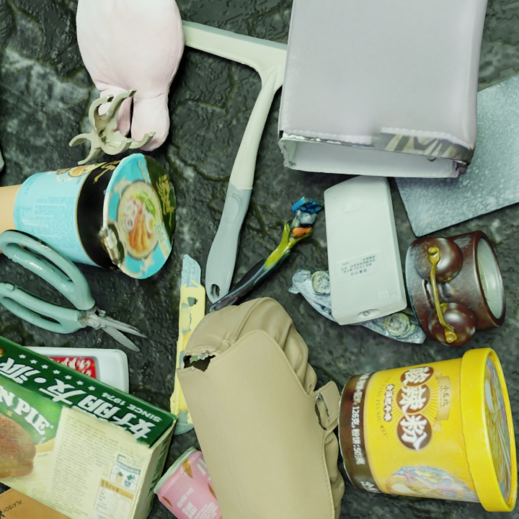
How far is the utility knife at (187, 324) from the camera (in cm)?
63.0
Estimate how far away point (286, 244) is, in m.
0.566
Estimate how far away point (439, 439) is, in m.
0.459
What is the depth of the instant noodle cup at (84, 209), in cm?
60.7
